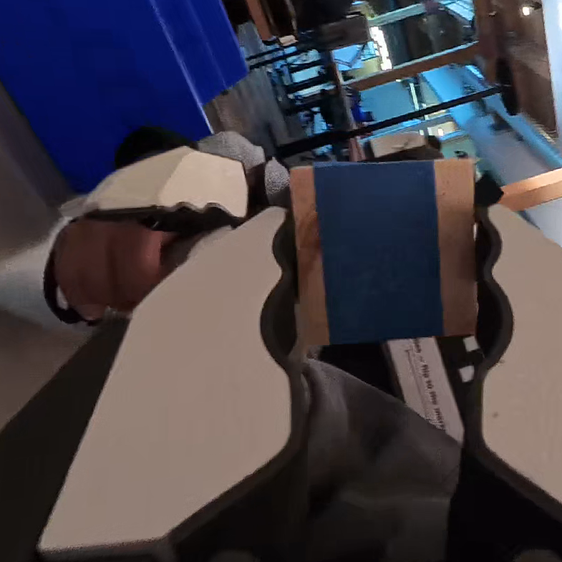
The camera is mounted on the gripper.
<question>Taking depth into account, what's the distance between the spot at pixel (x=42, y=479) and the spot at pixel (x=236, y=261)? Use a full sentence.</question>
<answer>Measured point to point, the spot at pixel (x=42, y=479) and the spot at pixel (x=236, y=261) are 1.9 in apart.</answer>
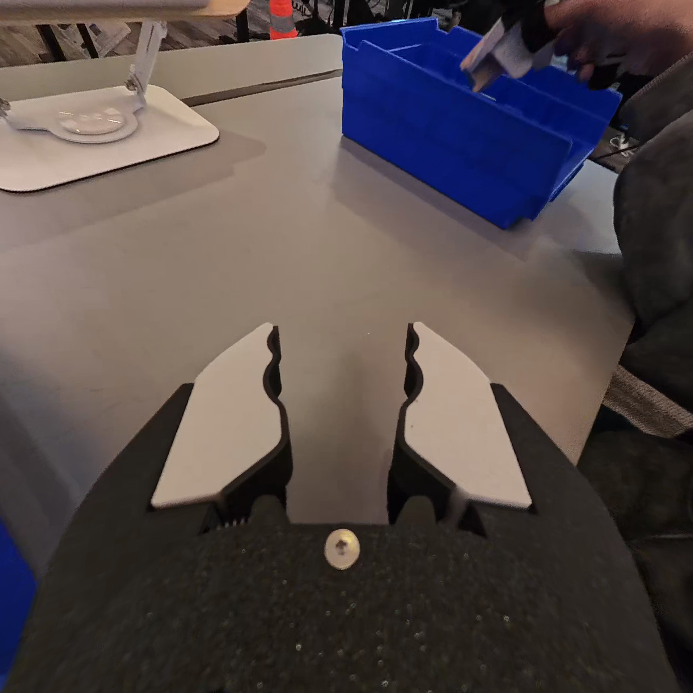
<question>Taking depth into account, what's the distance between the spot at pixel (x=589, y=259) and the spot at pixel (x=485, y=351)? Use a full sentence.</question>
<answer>Measured point to point, the spot at pixel (x=589, y=259) and the spot at pixel (x=485, y=351) are 8.6 in apart.</answer>
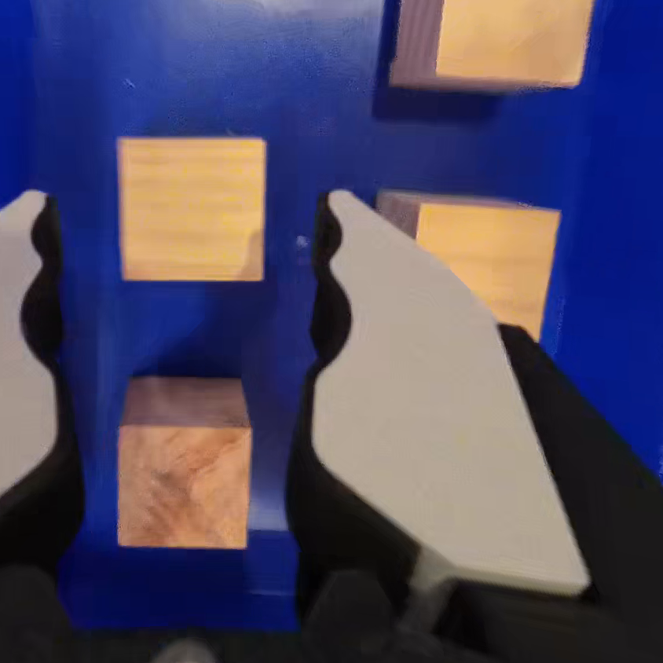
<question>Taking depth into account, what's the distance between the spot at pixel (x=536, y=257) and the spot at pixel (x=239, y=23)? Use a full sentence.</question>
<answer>Measured point to point, the spot at pixel (x=536, y=257) and the spot at pixel (x=239, y=23) are 4.4 in apart.</answer>
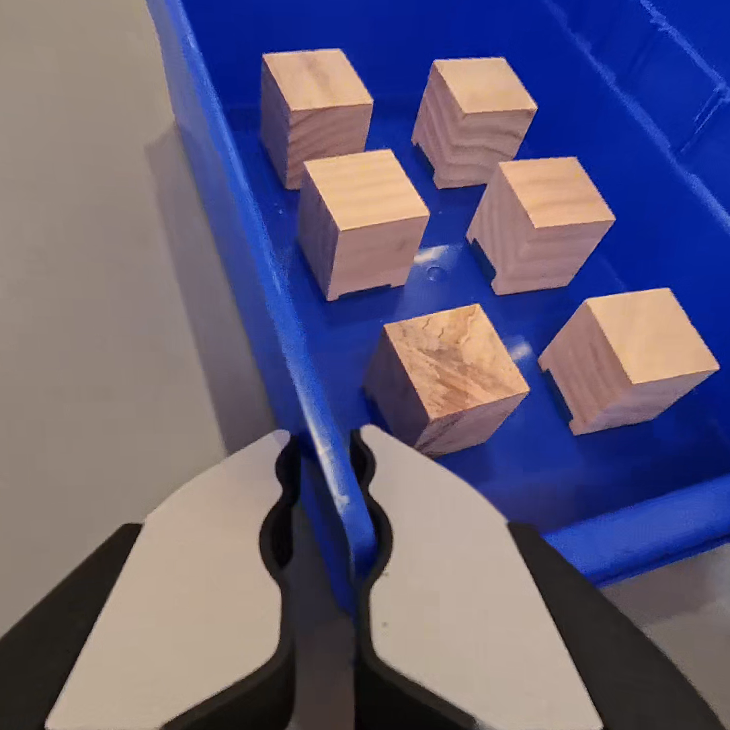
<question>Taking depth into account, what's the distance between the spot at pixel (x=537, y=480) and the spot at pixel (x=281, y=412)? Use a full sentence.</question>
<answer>Measured point to point, the spot at pixel (x=537, y=480) and the spot at pixel (x=281, y=412) are 4.2 in apart.</answer>
